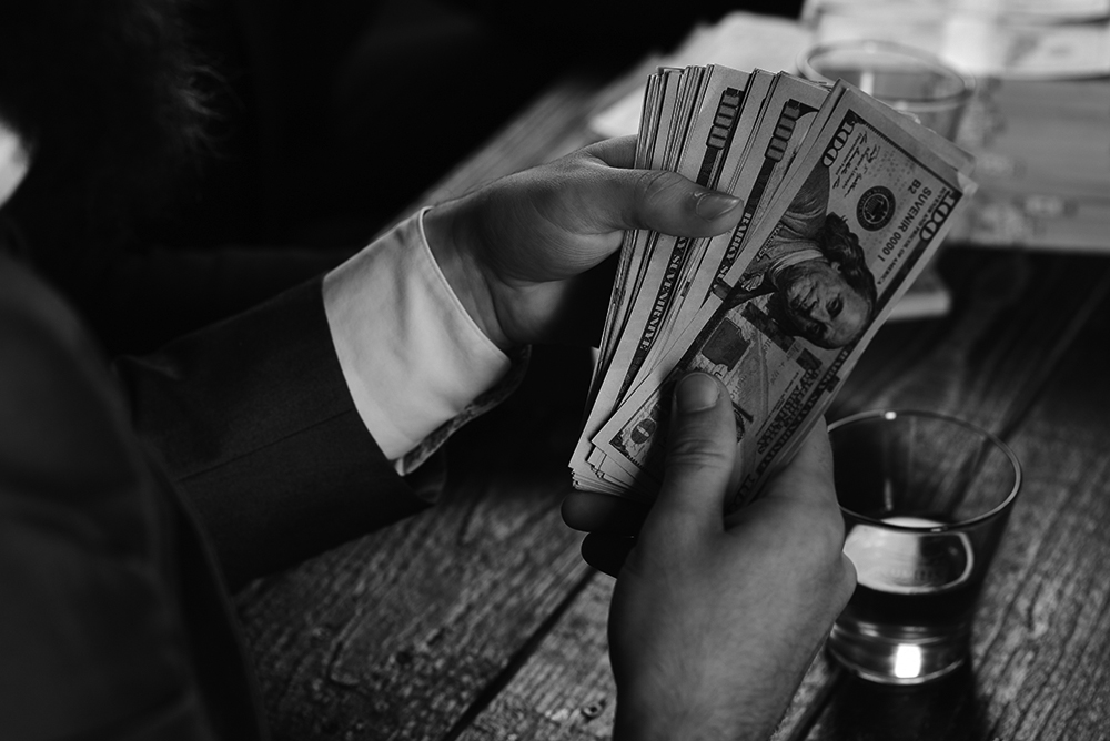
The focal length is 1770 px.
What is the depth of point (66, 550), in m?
0.424
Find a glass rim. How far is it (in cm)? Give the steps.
Position in the image: (944, 418)
Edges: (828, 429), (1015, 498)
Size in pixels = √((1015 - 828)² + (498 - 429)²) = 199 px
Actual size ≈ 7.3 cm
Distance = focal length × actual size / size in pixels = 1770 × 7.3 / 199 = 64.9 cm
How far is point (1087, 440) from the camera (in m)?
0.755
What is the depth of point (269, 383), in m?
0.692
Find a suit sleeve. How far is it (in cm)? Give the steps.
Position in the image: (265, 437)
Edges: (194, 333), (339, 541)
Size in pixels = √((339 - 194)² + (541 - 333)²) = 254 px
Actual size ≈ 9.9 cm
Distance = focal length × actual size / size in pixels = 1770 × 9.9 / 254 = 69.0 cm
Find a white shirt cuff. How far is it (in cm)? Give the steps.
Position in the image: (405, 339)
Edges: (379, 240), (430, 433)
Size in pixels = √((430 - 379)² + (433 - 240)²) = 200 px
Actual size ≈ 7.9 cm
Distance = focal length × actual size / size in pixels = 1770 × 7.9 / 200 = 69.9 cm
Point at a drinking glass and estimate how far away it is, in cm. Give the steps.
Position in the image: (916, 537)
Edges: (898, 683), (931, 413)
Size in pixels = √((931 - 898)² + (683 - 413)²) = 272 px
Actual size ≈ 9.8 cm
Distance = focal length × actual size / size in pixels = 1770 × 9.8 / 272 = 63.8 cm
